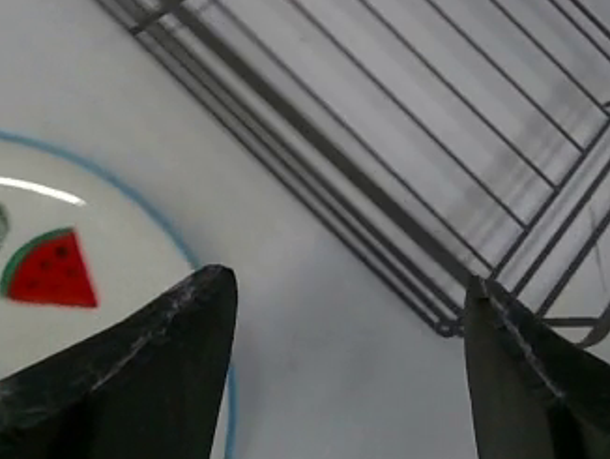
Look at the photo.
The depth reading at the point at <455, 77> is 39 centimetres.
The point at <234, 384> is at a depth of 31 centimetres.
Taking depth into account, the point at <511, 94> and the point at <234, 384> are 21 centimetres apart.
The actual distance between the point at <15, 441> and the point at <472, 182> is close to 33 centimetres.
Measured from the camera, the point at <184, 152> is 33 centimetres away.
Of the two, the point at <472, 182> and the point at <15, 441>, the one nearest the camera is the point at <15, 441>.
